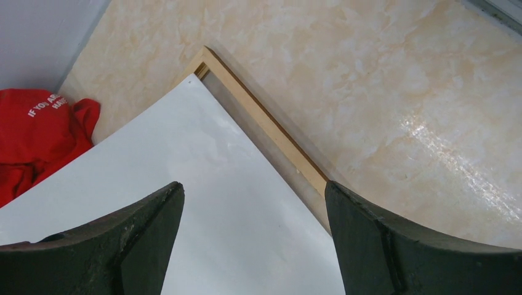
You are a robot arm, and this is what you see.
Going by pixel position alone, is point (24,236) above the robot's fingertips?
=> no
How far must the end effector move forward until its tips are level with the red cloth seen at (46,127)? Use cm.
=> approximately 20.3 cm
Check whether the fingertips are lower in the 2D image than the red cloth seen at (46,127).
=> yes
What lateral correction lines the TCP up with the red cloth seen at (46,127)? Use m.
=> 0.321 m left
